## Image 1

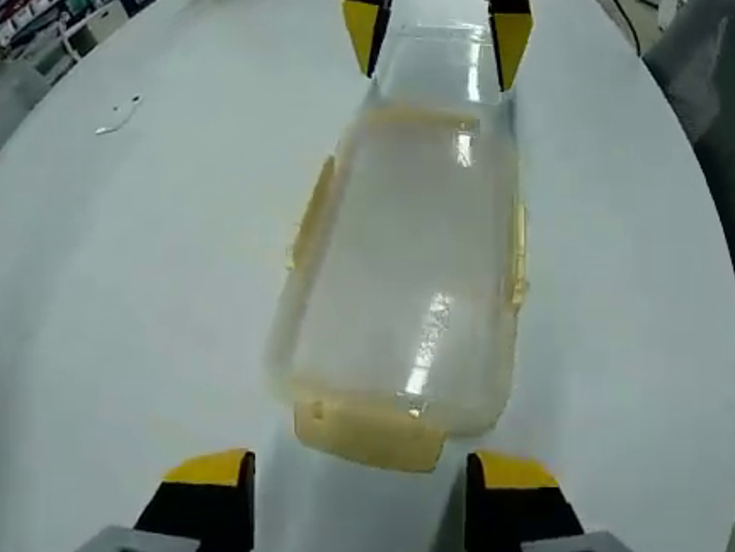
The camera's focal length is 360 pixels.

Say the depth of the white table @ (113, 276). Roughly 20.3 cm.
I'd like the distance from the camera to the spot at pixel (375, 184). Its depth is about 20.5 cm.
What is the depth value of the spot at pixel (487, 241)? Looks like 17.9 cm.
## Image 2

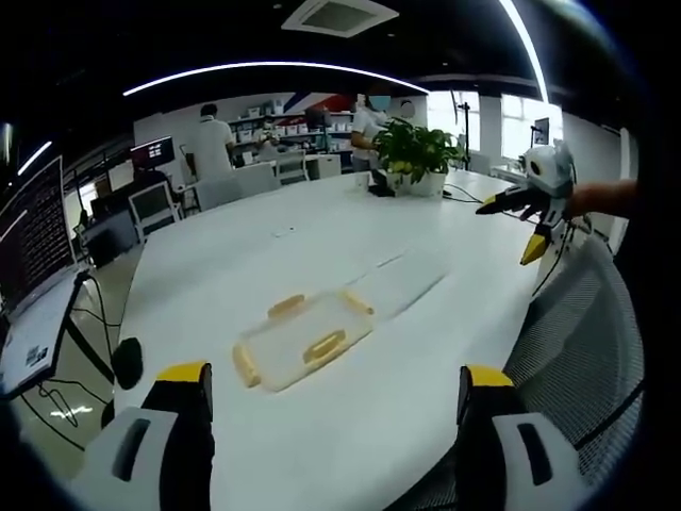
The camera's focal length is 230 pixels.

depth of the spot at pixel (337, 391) The camera is 22.4 cm from the spot at pixel (337, 391).
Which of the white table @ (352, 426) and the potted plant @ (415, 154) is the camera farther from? The potted plant, I'd say.
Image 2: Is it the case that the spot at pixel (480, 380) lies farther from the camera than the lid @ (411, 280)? No
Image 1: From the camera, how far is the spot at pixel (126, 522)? It's about 12.6 cm away.
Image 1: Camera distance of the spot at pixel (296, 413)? The spot at pixel (296, 413) sits about 14.5 cm away.
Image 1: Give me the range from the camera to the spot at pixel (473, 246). Its depth is about 17.8 cm.
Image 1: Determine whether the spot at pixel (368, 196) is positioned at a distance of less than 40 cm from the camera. Yes
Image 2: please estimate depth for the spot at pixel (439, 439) Approximately 15.8 cm.
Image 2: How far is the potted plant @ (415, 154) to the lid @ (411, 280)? Straight line: 61.5 cm.
